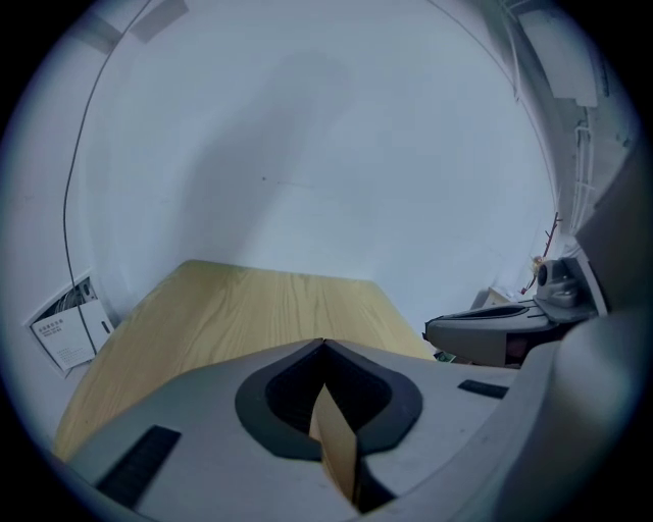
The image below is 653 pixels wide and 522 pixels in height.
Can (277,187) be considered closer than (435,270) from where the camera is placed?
Yes

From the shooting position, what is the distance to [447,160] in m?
0.387

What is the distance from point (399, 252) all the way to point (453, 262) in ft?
1.084

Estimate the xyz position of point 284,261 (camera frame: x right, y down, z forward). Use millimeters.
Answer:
(-121, 2, 428)

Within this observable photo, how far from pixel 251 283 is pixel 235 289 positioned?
0.043 metres

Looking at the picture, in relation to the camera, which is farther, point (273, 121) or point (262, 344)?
point (273, 121)

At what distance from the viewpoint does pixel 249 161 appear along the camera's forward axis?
310 millimetres

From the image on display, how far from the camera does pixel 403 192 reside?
411 mm

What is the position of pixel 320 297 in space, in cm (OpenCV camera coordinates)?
(-1.4, 9.1, 37.6)

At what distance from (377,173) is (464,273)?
68.6cm

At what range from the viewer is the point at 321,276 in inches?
18.31

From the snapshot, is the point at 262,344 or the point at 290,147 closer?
the point at 262,344

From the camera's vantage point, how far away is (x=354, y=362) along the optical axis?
69 millimetres

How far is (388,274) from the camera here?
1.703ft

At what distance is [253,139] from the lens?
290 mm

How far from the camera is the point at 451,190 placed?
0.434 metres

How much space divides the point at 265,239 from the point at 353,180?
11.02 inches
